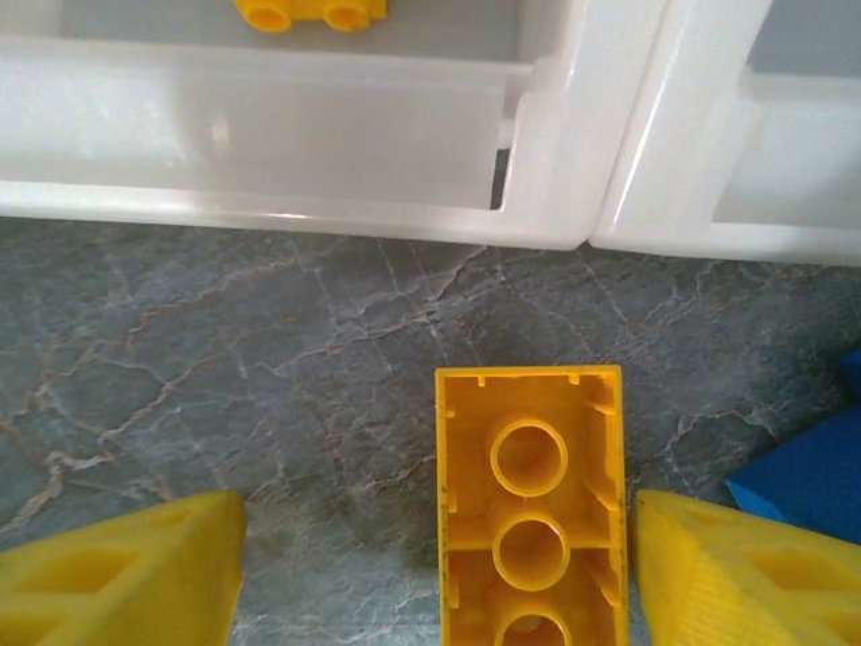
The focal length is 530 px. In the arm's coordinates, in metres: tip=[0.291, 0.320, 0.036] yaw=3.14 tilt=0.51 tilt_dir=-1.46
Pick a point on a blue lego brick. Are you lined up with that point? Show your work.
Blue lego brick: pixel (805, 483)
Going straight down, the gripper lands at: (438, 516)
Gap right in the image ≈ 0.065 m
Gap up in the image ≈ 0.006 m
Image right, in the arm's axes = (cos(yaw), sin(yaw)) = (cos(3.14), sin(3.14)) = (-1.000, 0.002)
Image up, in the arm's axes = (-sin(yaw), cos(yaw)) = (-0.002, -1.000)
Move = gap right · image right + gap up · image up = 0.065 · (-1.000, 0.002) + 0.006 · (-0.002, -1.000) = (-0.065, -0.006) m
Goal = tip + move = (0.291, 0.320) + (-0.065, -0.006) = (0.226, 0.314) m
Distance to move = √((-0.065)² + (-0.006)²) = 0.065 m
Lined up (within 0.02 m)? 0.065 ≥ 0.02, so no
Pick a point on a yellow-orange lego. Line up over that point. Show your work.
Yellow-orange lego: pixel (530, 464)
Going straight down, the gripper lands at: (438, 516)
Gap right in the image ≈ 0.017 m
Gap up in the image ≈ 0.009 m
Image right, in the arm's axes = (cos(yaw), sin(yaw)) = (cos(3.14), sin(3.14)) = (-1.000, 0.002)
Image up, in the arm's axes = (-sin(yaw), cos(yaw)) = (-0.002, -1.000)
Move = gap right · image right + gap up · image up = 0.017 · (-1.000, 0.002) + 0.009 · (-0.002, -1.000) = (-0.017, -0.009) m
Goal = tip + move = (0.291, 0.320) + (-0.017, -0.009) = (0.274, 0.311) m
Distance to move = √((-0.017)² + (-0.009)²) = 0.019 m
Lined up before the move (within 0.02 m)? 0.019 < 0.02, so yes
